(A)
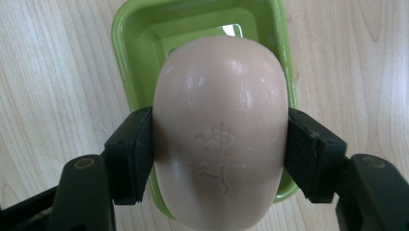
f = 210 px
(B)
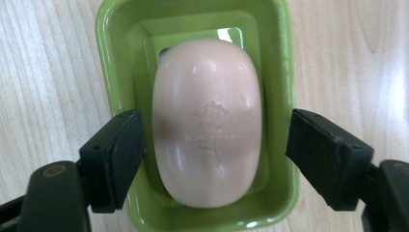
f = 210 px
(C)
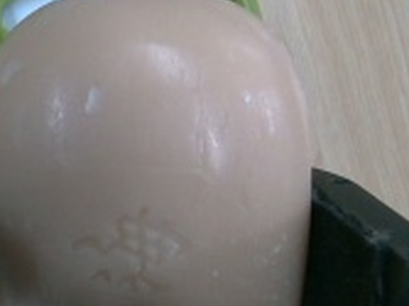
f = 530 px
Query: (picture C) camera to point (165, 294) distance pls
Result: About 78mm
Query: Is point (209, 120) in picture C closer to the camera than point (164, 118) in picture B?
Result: Yep
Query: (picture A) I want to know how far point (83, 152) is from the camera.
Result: About 151mm
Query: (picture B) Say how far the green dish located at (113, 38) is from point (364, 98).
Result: About 164mm
